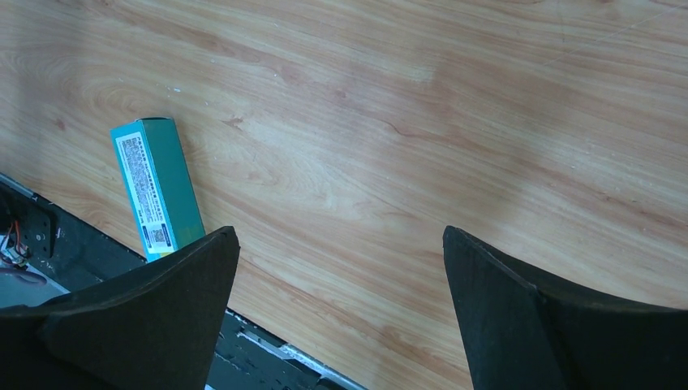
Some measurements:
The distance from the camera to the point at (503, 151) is 25 cm.
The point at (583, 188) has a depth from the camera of 24 cm.
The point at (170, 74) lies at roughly 35 cm from the camera.
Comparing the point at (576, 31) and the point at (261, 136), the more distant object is the point at (261, 136).
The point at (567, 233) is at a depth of 25 cm.
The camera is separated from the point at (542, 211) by 25 cm.
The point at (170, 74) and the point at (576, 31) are 35 cm apart.
